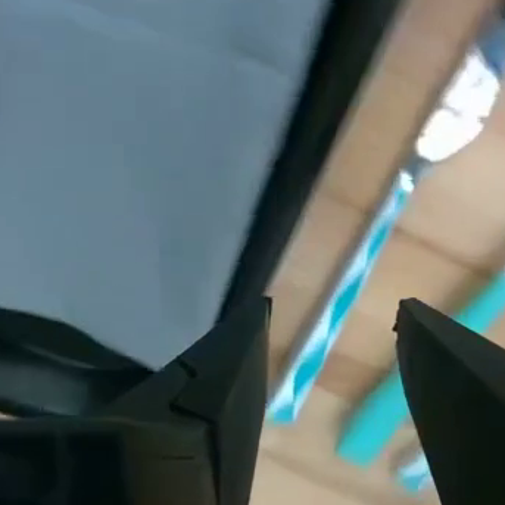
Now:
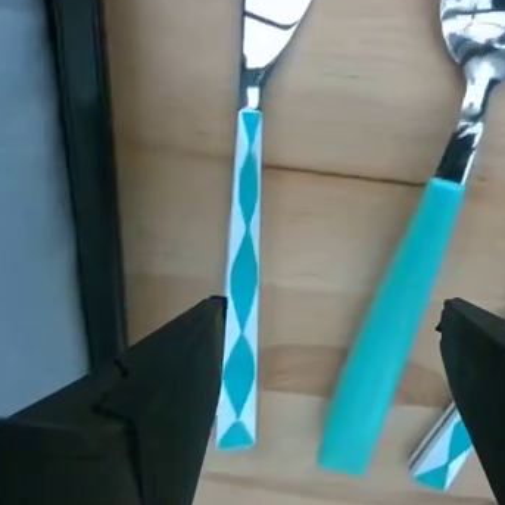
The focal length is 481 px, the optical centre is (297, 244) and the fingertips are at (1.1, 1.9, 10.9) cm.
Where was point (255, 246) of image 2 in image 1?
[363, 280]
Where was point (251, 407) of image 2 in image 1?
[303, 394]
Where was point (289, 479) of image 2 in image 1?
[309, 458]
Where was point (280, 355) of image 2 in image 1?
[338, 361]
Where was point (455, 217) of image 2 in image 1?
out of view
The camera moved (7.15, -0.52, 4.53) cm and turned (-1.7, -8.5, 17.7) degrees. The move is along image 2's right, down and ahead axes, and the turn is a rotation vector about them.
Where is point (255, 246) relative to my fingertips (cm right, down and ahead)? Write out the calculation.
In image 1: (363, 280)
Lens distortion: small
With the camera's turn undone = (363, 280) rotated by (1.7, 8.5, -17.7) degrees = (442, 233)
Parallax in x = 442 - 255 = 187 px
Pixels from centre = 442 - 297 = 145 px
Depth = (focal length * move right - pixels from centre * move ahead) / parallax = (481 * 7.15 - 145 * 4.53) / 187 = (3439.15 - 656.85) / 187 = 2782.3 / 187 = 14.9 cm
Right of the camera = (x - centre x) * depth / focal length = (255 - 297) * 14.9 / 481 = -1.3 cm
Down from the camera = (y - centre y) * depth / focal length = (246 - 244) * 14.9 / 481 = 0.1 cm
From the fingertips = (right, down, depth) - fingertips = (-1.3, 0.1, 14.9) - (1.1, 1.9, 10.9) = (-2.4, -1.8, 4.0) cm
Would the fingertips close on that exact spot? no
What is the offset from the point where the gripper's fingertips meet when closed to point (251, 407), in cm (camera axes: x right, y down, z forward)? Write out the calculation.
In image 1: (303, 394)
Lens distortion: small
With the camera's turn undone = (303, 394) rotated by (1.7, 8.5, -17.7) degrees = (418, 361)
Parallax in x = 418 - 251 = 167 px
Pixels from centre = 418 - 297 = 121 px
Depth = (focal length * move right - pixels from centre * move ahead) / parallax = (481 * 7.15 - 121 * 4.53) / 167 = (3439.15 - 548.13) / 167 = 2891.02 / 167 = 17.3 cm
Right of the camera = (x - centre x) * depth / focal length = (251 - 297) * 17.3 / 481 = -1.7 cm
Down from the camera = (y - centre y) * depth / focal length = (407 - 244) * 17.3 / 481 = 5.9 cm
From the fingertips = (right, down, depth) - fingertips = (-1.7, 5.9, 17.3) - (1.1, 1.9, 10.9) = (-2.8, 4.0, 6.4) cm
Would the fingertips close on that exact spot? no
